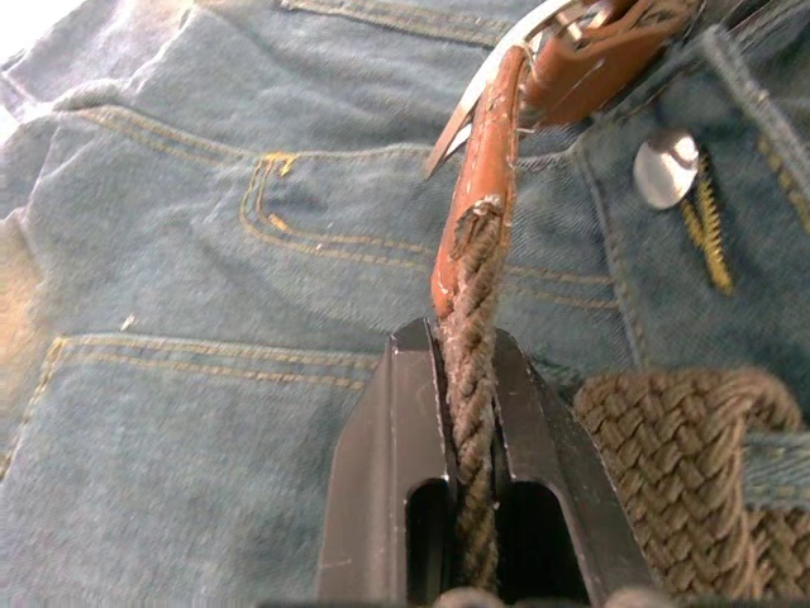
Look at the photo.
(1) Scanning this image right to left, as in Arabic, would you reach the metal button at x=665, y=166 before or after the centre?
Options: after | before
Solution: before
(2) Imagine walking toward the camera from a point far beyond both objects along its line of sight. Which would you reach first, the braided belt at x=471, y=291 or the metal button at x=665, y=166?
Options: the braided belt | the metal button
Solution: the metal button
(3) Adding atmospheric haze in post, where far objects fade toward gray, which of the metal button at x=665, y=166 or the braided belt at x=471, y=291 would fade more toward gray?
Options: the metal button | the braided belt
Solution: the metal button
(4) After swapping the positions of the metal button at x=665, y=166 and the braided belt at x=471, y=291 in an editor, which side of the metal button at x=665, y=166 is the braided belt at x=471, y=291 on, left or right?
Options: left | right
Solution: right
